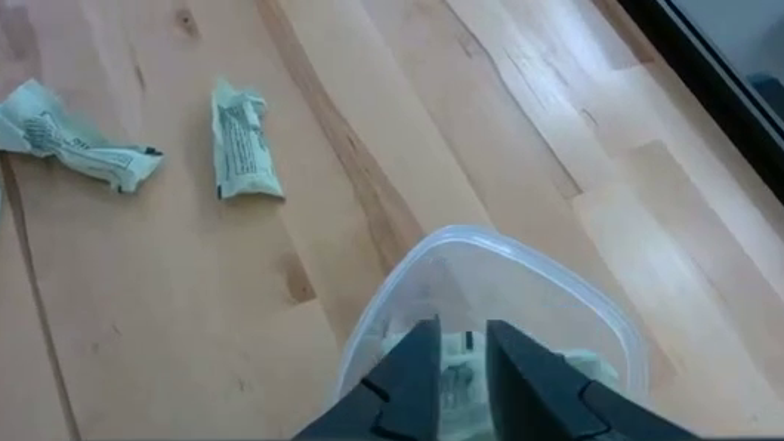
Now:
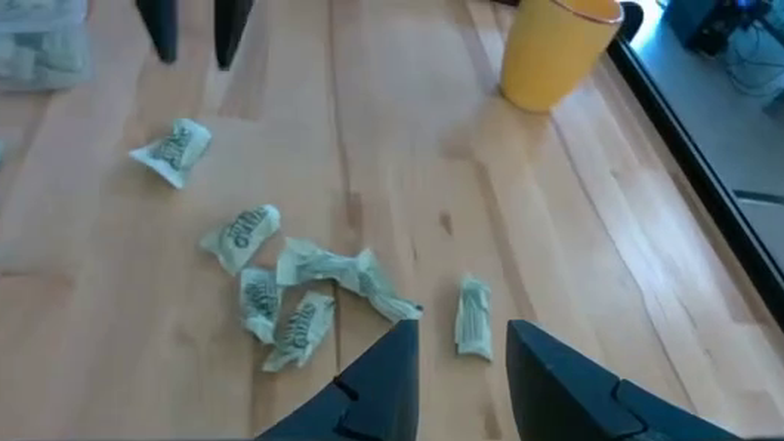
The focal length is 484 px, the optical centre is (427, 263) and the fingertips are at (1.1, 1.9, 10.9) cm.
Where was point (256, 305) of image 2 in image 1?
out of view
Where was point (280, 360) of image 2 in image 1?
out of view
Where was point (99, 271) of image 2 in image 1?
out of view
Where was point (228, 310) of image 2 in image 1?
out of view
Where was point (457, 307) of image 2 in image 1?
[212, 134]
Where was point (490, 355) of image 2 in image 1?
[279, 192]
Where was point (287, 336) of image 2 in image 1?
out of view
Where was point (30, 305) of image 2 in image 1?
out of view
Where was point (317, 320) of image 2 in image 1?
out of view
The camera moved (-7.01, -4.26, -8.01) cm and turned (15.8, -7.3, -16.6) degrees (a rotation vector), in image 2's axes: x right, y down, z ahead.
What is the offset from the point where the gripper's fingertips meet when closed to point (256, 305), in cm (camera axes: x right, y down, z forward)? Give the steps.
In image 1: out of view, so can't triangulate
Depth ≈ 25.8 cm
Right of the camera = (x − centre x) × depth / focal length = (256 − 427) × 25.8 / 484 = -9.1 cm
Down from the camera = (y − centre y) × depth / focal length = (305 − 263) × 25.8 / 484 = 2.2 cm
Offset = (right, down, depth) − fingertips = (-9.1, 2.2, 25.8) − (1.1, 1.9, 10.9) = (-10.2, 0.3, 14.9) cm
Is that point where the fingertips would close? no
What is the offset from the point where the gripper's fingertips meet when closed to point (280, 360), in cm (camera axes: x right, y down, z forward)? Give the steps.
In image 1: out of view, so can't triangulate
Depth ≈ 24.3 cm
Right of the camera = (x − centre x) × depth / focal length = (280 − 427) × 24.3 / 484 = -7.4 cm
Down from the camera = (y − centre y) × depth / focal length = (360 − 263) × 24.3 / 484 = 4.9 cm
Offset = (right, down, depth) − fingertips = (-7.4, 4.9, 24.3) − (1.1, 1.9, 10.9) = (-8.5, 3.0, 13.4) cm
Is that point where the fingertips would close? no
